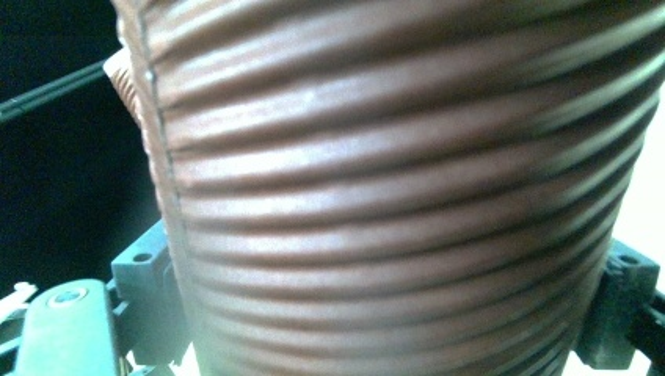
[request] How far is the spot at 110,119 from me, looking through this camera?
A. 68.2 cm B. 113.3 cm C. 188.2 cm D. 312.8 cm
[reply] B.
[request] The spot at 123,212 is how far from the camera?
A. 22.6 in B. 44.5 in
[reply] B.
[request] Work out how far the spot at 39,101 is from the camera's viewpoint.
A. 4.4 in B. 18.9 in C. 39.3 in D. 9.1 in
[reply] C.
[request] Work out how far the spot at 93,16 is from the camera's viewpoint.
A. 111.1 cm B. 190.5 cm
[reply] A.
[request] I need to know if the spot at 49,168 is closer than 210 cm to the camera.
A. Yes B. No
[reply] A.
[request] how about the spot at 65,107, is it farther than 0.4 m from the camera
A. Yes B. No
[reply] A.
